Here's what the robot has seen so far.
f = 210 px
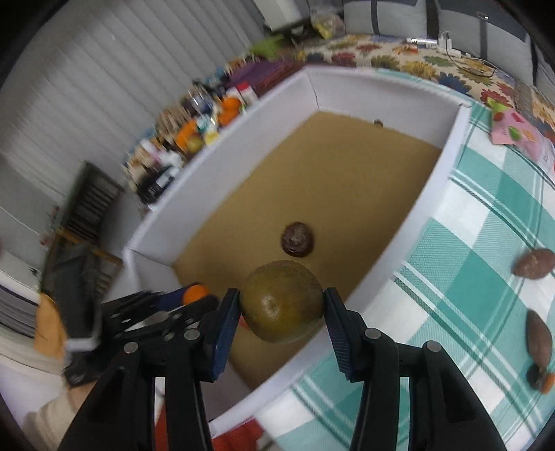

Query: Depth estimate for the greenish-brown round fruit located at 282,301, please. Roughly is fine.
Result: 10 cm
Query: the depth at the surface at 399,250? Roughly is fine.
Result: 14 cm
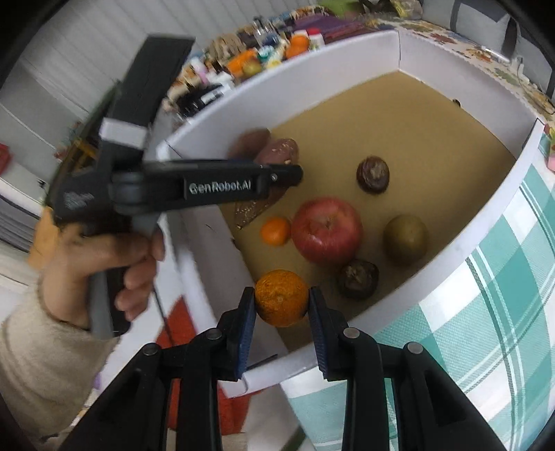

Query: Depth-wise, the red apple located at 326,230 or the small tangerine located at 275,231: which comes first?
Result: the red apple
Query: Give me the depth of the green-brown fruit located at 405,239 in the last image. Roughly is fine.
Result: 17 cm
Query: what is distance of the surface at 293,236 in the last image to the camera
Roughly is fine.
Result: 20 cm
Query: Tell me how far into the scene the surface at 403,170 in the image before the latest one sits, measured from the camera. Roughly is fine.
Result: 26 cm
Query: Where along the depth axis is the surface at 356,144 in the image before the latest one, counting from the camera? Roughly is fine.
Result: 32 cm
